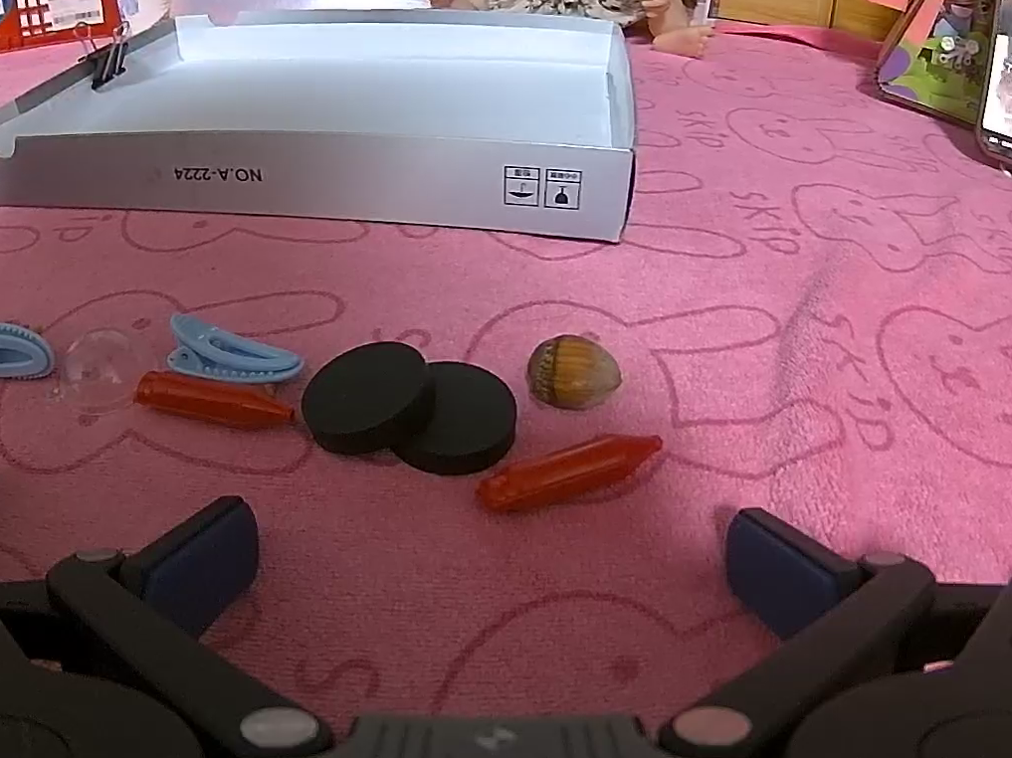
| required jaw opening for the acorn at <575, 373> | 24 mm |
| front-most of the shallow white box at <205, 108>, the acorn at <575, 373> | the acorn |
